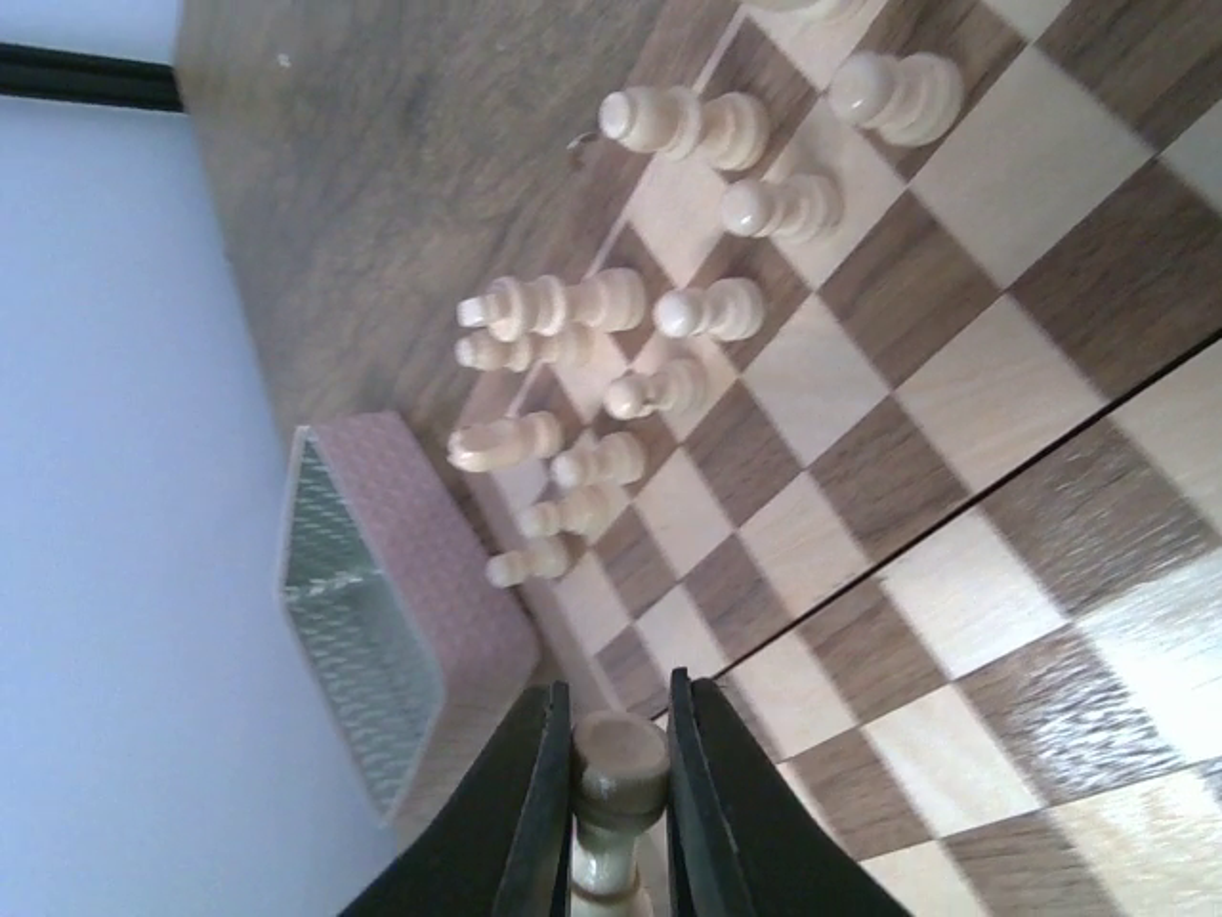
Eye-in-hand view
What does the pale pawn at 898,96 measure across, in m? 0.016 m
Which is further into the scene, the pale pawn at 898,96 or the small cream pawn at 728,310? the small cream pawn
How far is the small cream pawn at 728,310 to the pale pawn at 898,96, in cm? 6.0 cm
